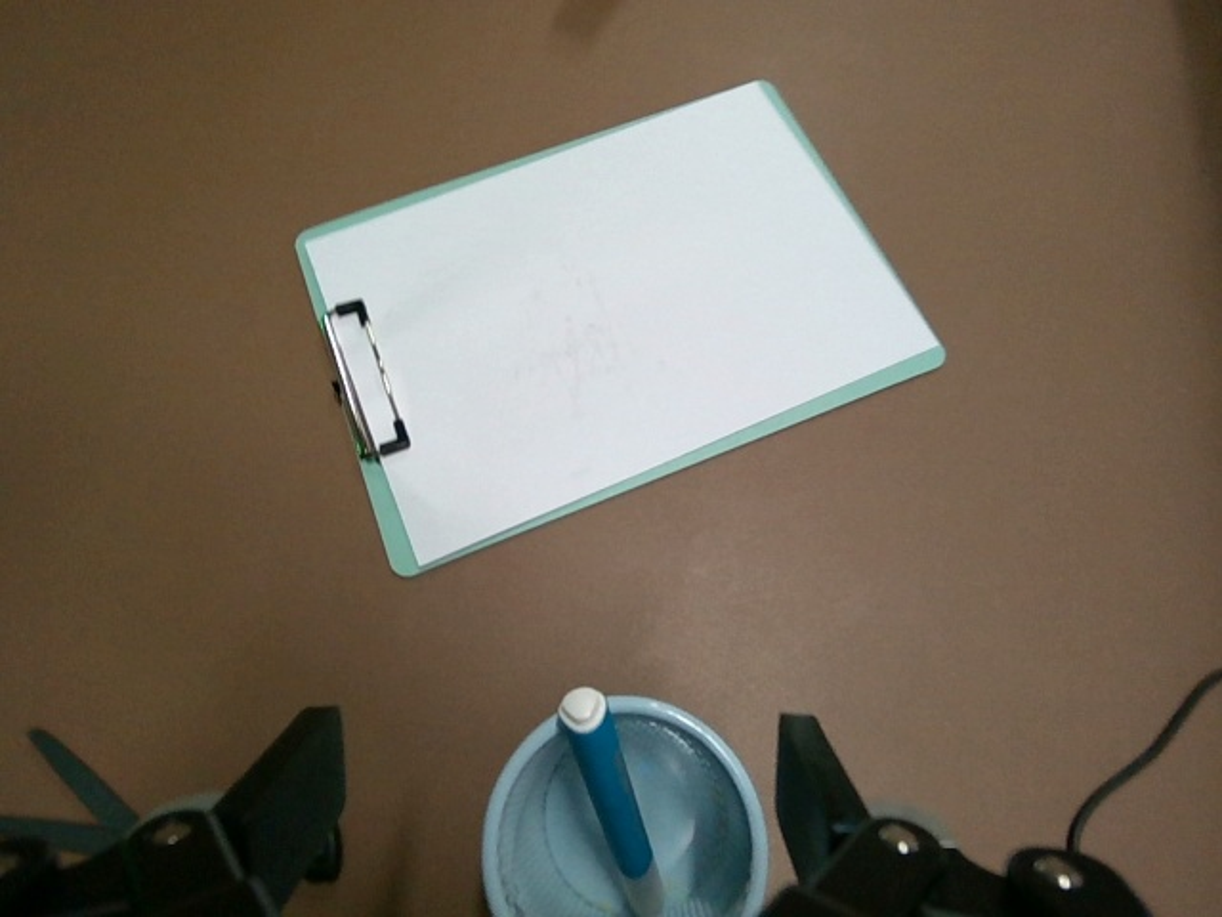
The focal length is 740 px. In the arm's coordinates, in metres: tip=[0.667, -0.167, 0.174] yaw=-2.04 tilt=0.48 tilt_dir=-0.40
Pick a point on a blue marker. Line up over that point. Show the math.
Blue marker: at (587, 725)
Where the gripper would land: (586, 733)
Error right in the picture ≈ 0.000 m
Error up in the picture ≈ 0.002 m
Picture right, in the arm's axes = (cos(yaw), sin(yaw)) = (cos(-2.04), sin(-2.04)) = (-0.452, -0.892)
Picture up, in the arm's axes = (-sin(yaw), cos(yaw)) = (0.892, -0.452)
Move = error right × picture right + error up × picture up = 0.000 × (-0.452, -0.892) + 0.002 × (0.892, -0.452) = (0.002, -0.001) m
Target = tip + move = (0.667, -0.167) + (0.002, -0.001) = (0.669, -0.168) m
Length of the move = √(0.002² + (-0.001)²) = 0.002 m
Lined up already (within 0.02 m)? 0.002 < 0.02, so yes
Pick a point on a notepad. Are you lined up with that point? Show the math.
Notepad: at (604, 310)
Where the gripper would land: (586, 733)
Error right in the picture ≈ 0.002 m
Error up in the picture ≈ 0.221 m
Picture right, in the arm's axes = (cos(yaw), sin(yaw)) = (cos(-2.04), sin(-2.04)) = (-0.452, -0.892)
Picture up, in the arm's axes = (-sin(yaw), cos(yaw)) = (0.892, -0.452)
Move = error right × picture right + error up × picture up = 0.002 × (-0.452, -0.892) + 0.221 × (0.892, -0.452) = (0.196, -0.102) m
Target = tip + move = (0.667, -0.167) + (0.196, -0.102) = (0.863, -0.269) m
Length of the move = √(0.196² + (-0.102)²) = 0.221 m
Lined up (within 0.02 m)? 0.221 ≥ 0.02, so no
